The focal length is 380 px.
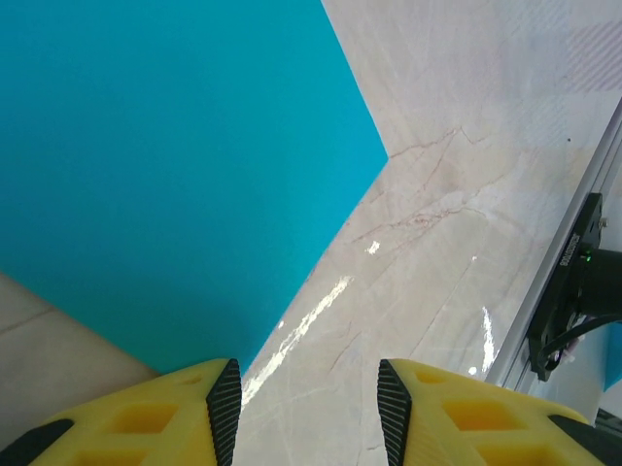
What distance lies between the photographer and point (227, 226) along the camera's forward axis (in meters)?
0.090

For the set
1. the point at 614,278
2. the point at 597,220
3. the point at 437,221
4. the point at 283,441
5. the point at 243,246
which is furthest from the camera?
the point at 597,220

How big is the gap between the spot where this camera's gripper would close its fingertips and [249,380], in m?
0.018

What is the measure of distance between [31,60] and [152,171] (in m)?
0.025

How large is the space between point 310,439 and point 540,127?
9.41 inches

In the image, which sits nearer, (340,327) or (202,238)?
(202,238)

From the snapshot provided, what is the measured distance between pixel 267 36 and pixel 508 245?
0.671 ft

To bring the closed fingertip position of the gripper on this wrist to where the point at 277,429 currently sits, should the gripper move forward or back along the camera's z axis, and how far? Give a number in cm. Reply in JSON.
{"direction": "forward", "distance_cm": 1.9}

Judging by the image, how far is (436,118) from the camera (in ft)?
0.496

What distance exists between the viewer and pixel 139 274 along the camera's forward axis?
7.7 cm

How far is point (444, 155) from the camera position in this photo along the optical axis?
0.525 feet

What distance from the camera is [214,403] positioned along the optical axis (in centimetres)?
7.1

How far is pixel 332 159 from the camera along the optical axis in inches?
4.40

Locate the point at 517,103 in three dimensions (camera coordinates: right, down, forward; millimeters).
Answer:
(119, -73, 211)

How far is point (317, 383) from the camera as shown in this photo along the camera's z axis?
0.122 meters

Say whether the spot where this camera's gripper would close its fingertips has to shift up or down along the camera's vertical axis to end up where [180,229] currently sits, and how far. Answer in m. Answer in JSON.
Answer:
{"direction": "up", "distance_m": 0.036}

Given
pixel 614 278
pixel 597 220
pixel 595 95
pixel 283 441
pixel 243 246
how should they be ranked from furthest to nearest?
pixel 597 220 → pixel 595 95 → pixel 614 278 → pixel 283 441 → pixel 243 246

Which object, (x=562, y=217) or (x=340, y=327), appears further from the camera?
(x=562, y=217)

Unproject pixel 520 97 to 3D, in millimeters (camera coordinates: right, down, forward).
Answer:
(121, -77, 213)

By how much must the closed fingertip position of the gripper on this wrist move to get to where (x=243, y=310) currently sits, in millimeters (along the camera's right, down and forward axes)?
(-16, -16, 4)

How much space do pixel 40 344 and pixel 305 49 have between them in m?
0.088

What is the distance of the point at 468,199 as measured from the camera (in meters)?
0.183

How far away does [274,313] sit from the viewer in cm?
10.4

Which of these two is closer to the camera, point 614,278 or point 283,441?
point 283,441

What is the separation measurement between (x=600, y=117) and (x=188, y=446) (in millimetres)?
466

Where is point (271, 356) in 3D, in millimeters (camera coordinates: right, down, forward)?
(-9, 34, 106)

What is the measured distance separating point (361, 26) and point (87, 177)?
88 mm
